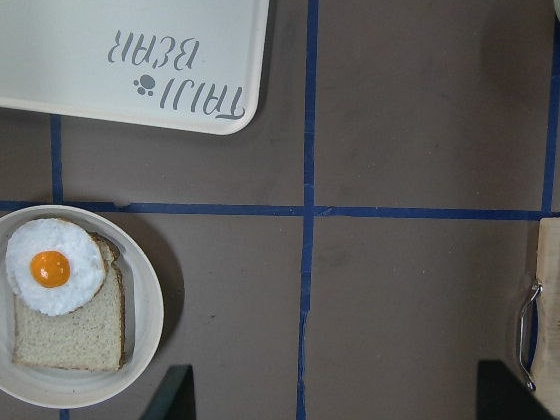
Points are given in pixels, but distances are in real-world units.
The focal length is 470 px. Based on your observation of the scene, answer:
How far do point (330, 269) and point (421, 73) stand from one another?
8.26 inches

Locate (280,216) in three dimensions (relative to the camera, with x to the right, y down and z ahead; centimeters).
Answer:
(0.1, 0.6, 45.9)

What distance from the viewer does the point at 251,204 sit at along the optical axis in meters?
0.459

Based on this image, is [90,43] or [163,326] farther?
[163,326]

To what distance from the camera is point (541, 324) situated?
460mm

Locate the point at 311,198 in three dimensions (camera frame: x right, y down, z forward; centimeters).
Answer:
(3.1, -1.1, 45.6)

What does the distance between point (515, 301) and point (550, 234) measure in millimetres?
76

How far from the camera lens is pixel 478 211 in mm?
454

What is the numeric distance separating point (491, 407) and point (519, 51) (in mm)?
403

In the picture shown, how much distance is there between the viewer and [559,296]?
1.477 feet

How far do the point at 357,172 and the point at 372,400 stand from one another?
0.777ft

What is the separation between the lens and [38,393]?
18.42 inches

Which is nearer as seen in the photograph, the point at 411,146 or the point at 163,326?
the point at 411,146

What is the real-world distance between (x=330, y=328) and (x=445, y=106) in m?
0.247

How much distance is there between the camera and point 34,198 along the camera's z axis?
0.464 metres

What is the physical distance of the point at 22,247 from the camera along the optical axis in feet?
1.451

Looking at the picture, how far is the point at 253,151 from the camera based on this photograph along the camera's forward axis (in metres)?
0.452

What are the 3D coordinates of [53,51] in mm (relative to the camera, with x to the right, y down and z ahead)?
(-212, -149, 443)

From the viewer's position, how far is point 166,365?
1.585 feet

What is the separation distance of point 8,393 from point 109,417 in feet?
0.325
